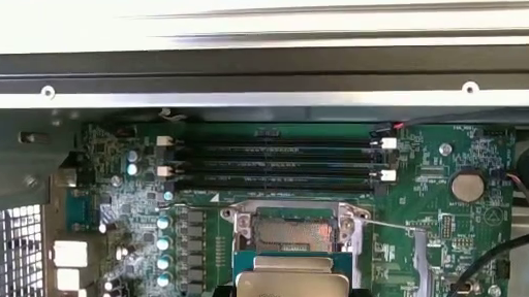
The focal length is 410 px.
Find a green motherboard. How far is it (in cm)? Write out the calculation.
Position in the image: (159, 185)
Opposite edges: (67, 229), (508, 234)
Size in the image = √((508 − 67)² + (234 − 229)²) = 441 px
Physical size ≈ 30.5 cm
Distance = focal length × physical size ÷ size in the image = 410 × 30.5 ÷ 441 = 28.4 cm
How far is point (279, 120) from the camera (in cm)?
27.4
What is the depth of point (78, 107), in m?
0.14
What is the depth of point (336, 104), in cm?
12.8
